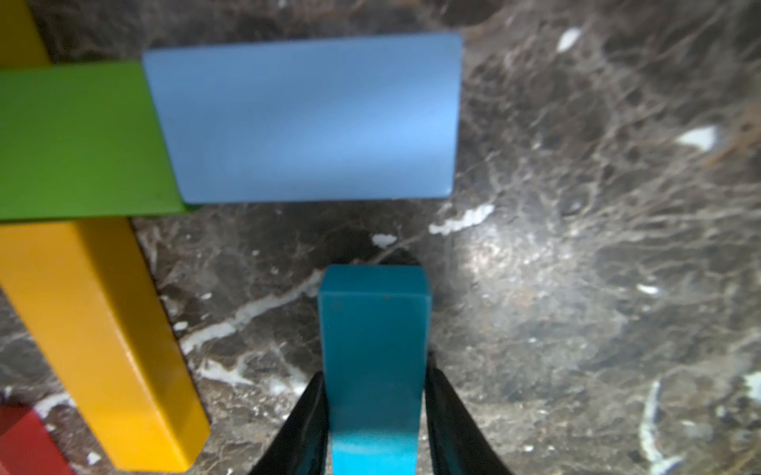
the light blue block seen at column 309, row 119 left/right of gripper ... left
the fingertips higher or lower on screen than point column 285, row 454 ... higher
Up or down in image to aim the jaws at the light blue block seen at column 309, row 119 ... up
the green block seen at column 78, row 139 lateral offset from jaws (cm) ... 6.3 to the left
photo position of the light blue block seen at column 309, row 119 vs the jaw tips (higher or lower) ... higher
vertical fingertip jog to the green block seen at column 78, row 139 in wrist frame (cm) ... 7.9 up
